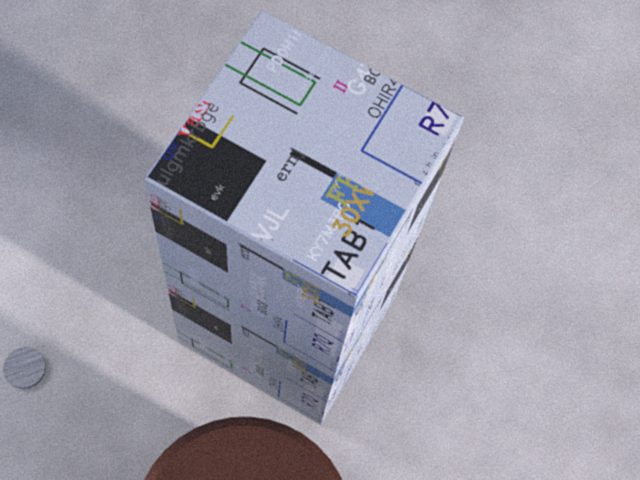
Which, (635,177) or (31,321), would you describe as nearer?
(31,321)

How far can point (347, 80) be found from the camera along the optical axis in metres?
0.367

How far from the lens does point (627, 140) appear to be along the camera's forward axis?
57.4 cm

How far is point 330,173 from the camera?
14.00 inches

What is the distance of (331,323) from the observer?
37.8 centimetres

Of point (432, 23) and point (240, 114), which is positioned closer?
point (240, 114)

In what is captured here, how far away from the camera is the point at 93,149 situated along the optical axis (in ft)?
1.825

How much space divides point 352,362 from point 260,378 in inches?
1.58

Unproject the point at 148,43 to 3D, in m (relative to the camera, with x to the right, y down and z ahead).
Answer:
(-0.084, -0.096, 0.577)

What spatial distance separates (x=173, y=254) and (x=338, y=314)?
0.072 m

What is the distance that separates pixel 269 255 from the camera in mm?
352

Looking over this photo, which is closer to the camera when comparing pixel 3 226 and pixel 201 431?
pixel 201 431

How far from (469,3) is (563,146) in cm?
8.8

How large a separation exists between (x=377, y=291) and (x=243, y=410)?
13.3 cm

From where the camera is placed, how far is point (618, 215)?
560 mm

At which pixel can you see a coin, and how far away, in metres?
[24, 367], 0.517 metres

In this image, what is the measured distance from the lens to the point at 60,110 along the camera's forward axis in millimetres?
562

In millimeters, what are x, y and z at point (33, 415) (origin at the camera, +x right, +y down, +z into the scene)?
(-124, 76, 512)
